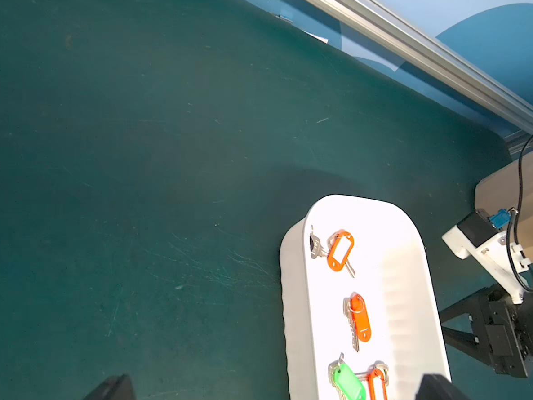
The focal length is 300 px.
If a vertical line through the gripper splits the frame and I delete the piece lacking the green tag at pixel column 345, row 380, is it the right or left piece that gets deleted?
A) right
B) left
B
If you cropped rows off the top of the photo one at a time, which of the green tag at pixel column 345, row 380 or the orange-tagged key at pixel column 357, row 303 would disappear first?
A) the green tag
B) the orange-tagged key
B
